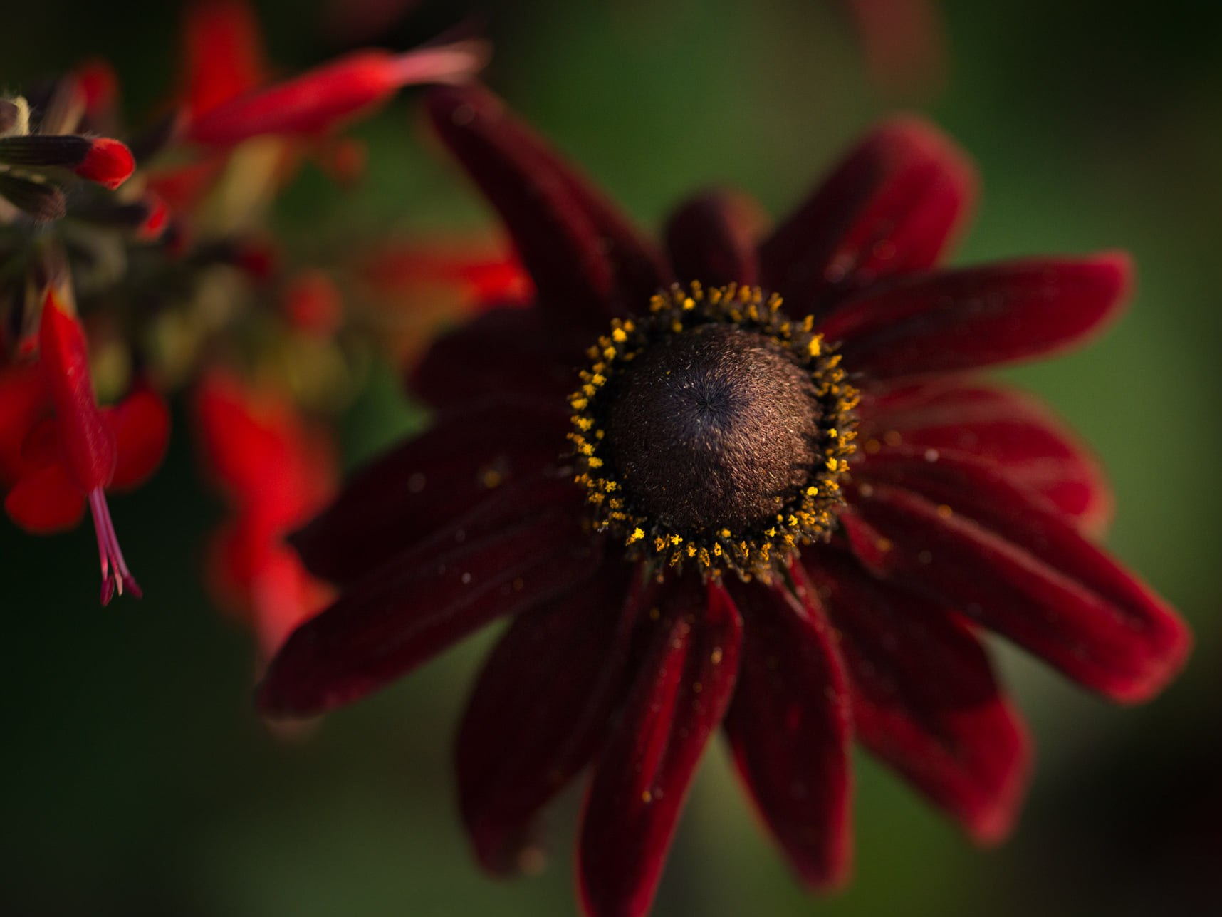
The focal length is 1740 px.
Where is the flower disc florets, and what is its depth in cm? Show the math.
Pixel: (712, 429)
Edges: (691, 283), (735, 573)
Size in pixels = sqrt((735 - 691)^2 + (573 - 283)^2) = 293 px
Real size: about 1.9 cm
Distance = focal length * real size / size in pixels = 1740 * 1.9 / 293 = 11.3 cm
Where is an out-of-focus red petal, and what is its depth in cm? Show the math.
Pixel: (429, 605)
Edges: (257, 698), (581, 520)
Size in pixels = sqrt((581 - 257)^2 + (698 - 520)^2) = 370 px
Real size: about 2.5 cm
Distance = focal length * real size / size in pixels = 1740 * 2.5 / 370 = 11.8 cm
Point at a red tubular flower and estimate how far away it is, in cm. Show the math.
Pixel: (331, 94)
Edges: (189, 135), (480, 50)
Size in pixels = sqrt((480 - 189)^2 + (135 - 50)^2) = 303 px
Real size: about 2.3 cm
Distance = focal length * real size / size in pixels = 1740 * 2.3 / 303 = 13.2 cm
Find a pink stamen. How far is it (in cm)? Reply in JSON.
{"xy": [110, 552], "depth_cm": 11.6}
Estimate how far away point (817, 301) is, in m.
0.126
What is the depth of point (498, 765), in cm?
12.4
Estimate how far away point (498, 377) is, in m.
0.130
